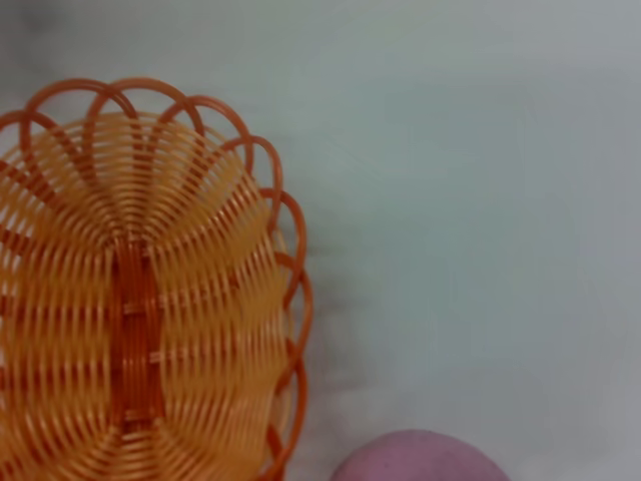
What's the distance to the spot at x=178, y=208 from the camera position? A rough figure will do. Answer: Roughly 10 inches.
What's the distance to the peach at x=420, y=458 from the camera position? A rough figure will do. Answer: Roughly 7 inches.
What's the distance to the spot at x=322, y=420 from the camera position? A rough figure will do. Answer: Roughly 9 inches.
